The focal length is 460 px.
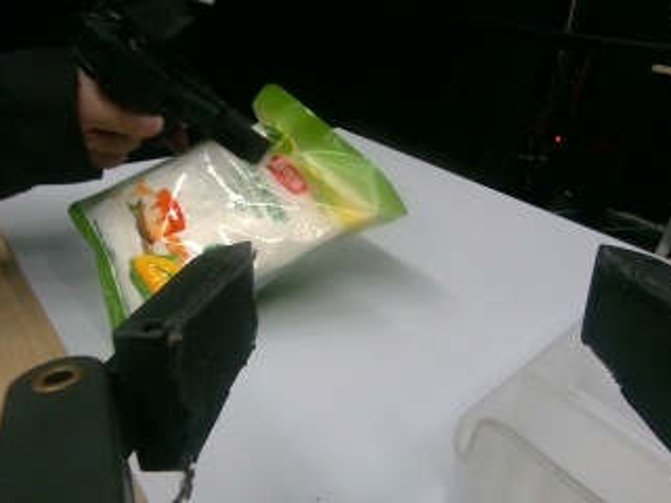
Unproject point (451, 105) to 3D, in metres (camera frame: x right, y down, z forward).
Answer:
(0.418, -0.523, 1.600)

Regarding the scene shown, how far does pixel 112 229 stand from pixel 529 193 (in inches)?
75.97

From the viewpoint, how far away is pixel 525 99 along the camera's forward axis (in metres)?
1.656

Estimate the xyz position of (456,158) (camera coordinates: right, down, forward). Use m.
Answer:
(0.465, -0.359, 1.716)

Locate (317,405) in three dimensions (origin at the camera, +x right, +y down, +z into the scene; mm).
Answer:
(-10, 93, 278)

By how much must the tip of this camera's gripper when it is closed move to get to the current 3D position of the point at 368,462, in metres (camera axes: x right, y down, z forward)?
(-0.001, 0.108, 0.135)

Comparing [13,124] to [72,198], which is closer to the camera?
[13,124]

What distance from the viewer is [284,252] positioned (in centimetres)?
32.0

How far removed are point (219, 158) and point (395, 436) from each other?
23.8 centimetres

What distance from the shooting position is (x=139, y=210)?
0.340 m

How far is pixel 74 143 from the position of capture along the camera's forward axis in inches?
12.92

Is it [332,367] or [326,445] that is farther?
[332,367]

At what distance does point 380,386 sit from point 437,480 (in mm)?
70

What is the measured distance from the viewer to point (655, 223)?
1921mm

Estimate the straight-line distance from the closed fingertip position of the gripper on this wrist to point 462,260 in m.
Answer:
0.336

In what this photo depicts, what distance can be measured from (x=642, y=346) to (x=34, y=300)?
15.62 inches

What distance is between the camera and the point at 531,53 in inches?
61.70

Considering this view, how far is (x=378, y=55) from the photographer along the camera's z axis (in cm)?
165.6

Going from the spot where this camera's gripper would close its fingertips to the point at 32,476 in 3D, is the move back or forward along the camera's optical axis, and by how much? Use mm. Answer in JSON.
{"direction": "back", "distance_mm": 64}

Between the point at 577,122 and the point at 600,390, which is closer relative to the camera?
the point at 600,390

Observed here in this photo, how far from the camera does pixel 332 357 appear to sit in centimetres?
31.4

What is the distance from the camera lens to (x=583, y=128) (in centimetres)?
194.2

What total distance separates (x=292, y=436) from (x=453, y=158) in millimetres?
1597

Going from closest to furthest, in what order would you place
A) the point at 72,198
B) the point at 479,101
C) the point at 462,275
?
the point at 462,275
the point at 72,198
the point at 479,101

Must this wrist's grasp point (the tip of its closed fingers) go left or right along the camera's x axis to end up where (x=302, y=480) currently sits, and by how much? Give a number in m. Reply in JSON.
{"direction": "left", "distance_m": 0.035}

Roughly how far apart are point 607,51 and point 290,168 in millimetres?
1078

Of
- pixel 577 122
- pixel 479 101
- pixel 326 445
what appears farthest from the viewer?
pixel 577 122
